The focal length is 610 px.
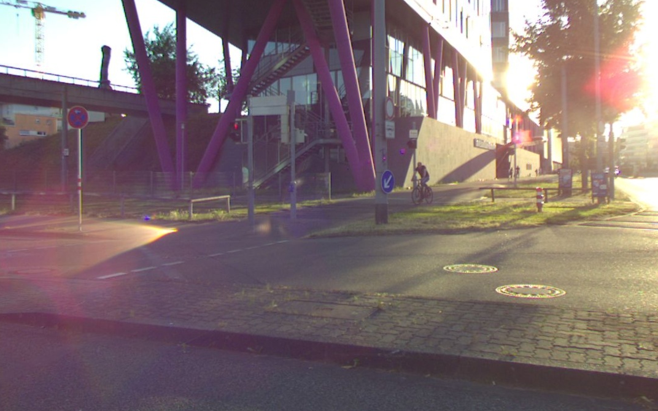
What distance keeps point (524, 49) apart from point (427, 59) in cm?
1447

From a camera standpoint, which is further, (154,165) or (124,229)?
(154,165)

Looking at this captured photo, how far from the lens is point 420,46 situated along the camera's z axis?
49.8 m

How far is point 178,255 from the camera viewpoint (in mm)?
10250

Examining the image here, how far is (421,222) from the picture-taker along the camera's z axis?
50.3ft

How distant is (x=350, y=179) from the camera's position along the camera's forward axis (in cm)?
4066

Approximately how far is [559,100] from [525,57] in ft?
10.2

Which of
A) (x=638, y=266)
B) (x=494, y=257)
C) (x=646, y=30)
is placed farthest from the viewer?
(x=646, y=30)

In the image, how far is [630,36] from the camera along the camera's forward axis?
28.7m

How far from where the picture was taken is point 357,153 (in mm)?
32757

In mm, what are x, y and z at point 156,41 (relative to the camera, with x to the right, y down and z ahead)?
(-17149, -15825, 59682)

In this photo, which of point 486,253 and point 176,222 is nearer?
point 486,253

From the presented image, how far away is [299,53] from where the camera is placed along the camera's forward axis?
37.4m

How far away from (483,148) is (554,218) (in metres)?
53.1

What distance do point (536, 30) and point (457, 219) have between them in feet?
65.3

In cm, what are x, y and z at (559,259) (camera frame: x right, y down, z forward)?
(325, 74, 873)

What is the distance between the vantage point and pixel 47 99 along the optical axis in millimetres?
39141

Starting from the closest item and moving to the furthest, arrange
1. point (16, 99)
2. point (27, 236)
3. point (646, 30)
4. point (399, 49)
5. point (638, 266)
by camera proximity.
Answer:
1. point (638, 266)
2. point (27, 236)
3. point (646, 30)
4. point (16, 99)
5. point (399, 49)

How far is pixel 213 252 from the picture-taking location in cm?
1080

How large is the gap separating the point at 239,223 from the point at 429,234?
695cm

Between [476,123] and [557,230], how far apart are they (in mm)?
55229

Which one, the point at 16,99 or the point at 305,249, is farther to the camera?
the point at 16,99

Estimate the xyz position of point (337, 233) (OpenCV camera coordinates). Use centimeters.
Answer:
(19, 62, 1445)
